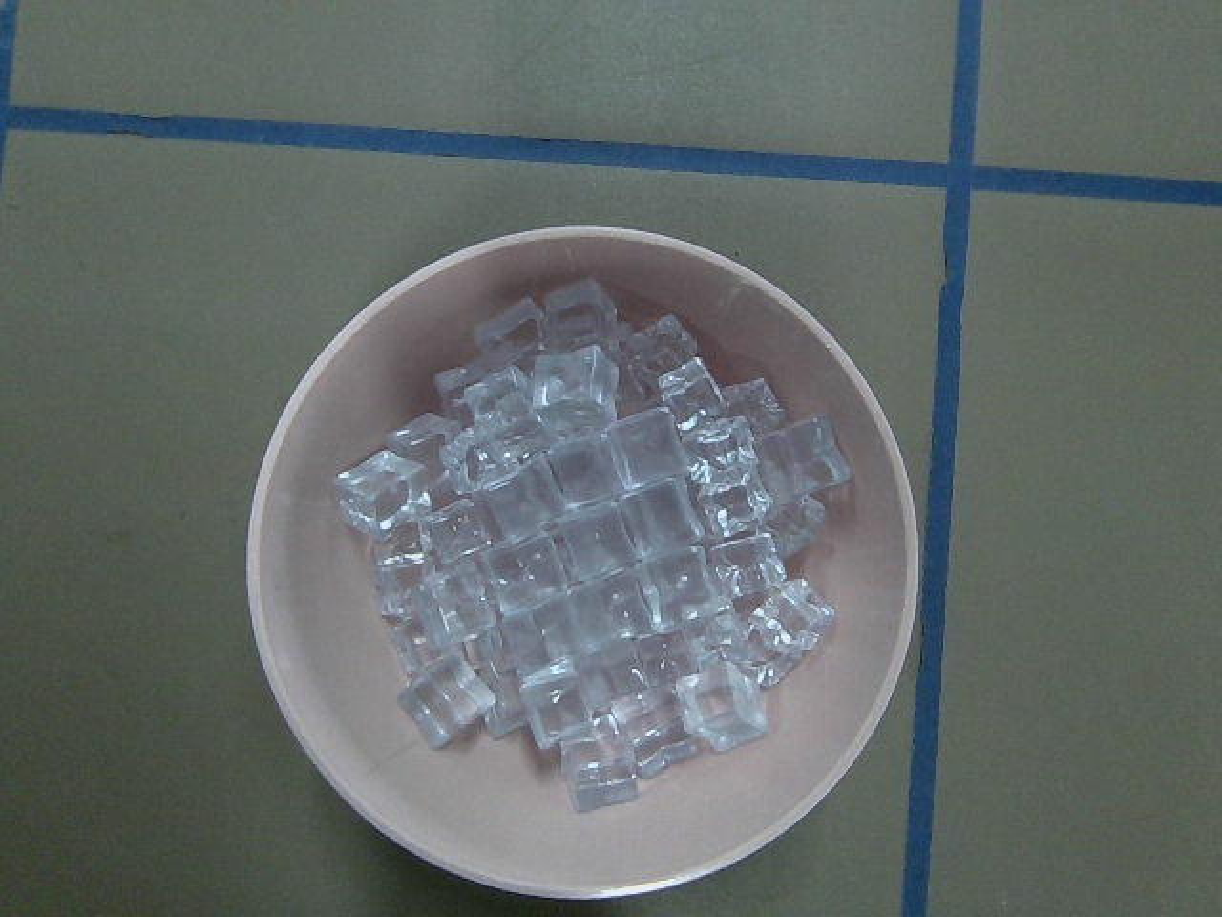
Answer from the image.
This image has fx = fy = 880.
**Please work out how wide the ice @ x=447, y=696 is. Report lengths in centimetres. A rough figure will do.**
Approx. 3cm.

